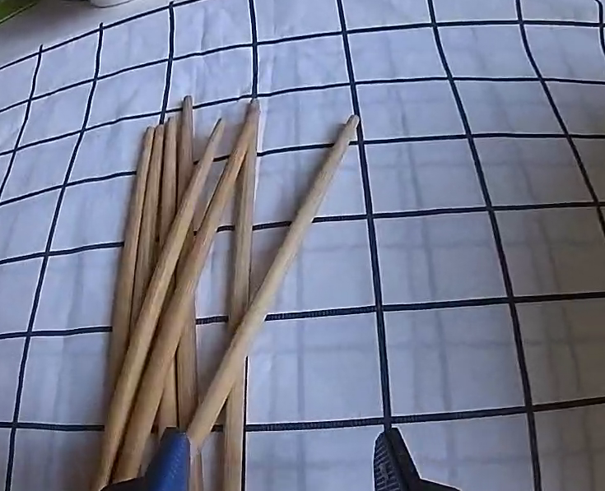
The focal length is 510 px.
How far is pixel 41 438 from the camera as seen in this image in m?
0.160

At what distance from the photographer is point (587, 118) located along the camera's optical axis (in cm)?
20.6

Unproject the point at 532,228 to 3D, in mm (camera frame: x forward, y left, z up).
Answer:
(179, -87, 9)

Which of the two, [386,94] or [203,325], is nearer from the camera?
[203,325]

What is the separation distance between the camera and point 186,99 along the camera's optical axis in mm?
240

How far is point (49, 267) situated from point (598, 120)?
0.258m

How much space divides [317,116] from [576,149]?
116mm

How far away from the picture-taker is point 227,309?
0.177m

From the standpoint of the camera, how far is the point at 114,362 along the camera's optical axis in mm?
170

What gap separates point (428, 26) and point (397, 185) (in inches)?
4.13

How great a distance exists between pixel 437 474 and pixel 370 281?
70 millimetres

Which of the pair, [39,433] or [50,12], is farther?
[50,12]

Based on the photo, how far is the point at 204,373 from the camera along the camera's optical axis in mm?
165

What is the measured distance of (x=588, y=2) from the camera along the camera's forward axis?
219mm

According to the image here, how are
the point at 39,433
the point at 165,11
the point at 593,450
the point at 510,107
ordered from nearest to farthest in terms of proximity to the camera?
1. the point at 593,450
2. the point at 39,433
3. the point at 510,107
4. the point at 165,11

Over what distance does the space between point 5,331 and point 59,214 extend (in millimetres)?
61

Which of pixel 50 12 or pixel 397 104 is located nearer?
pixel 397 104

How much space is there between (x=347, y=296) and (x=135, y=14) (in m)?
0.218

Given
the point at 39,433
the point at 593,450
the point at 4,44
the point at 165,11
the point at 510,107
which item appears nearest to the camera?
the point at 593,450

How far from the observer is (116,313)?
18.1 cm

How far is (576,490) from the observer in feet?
0.418

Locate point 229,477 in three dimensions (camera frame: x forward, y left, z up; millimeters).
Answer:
(142, 22, -70)

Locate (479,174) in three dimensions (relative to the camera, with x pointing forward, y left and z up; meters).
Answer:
(0.196, -0.071, 0.030)
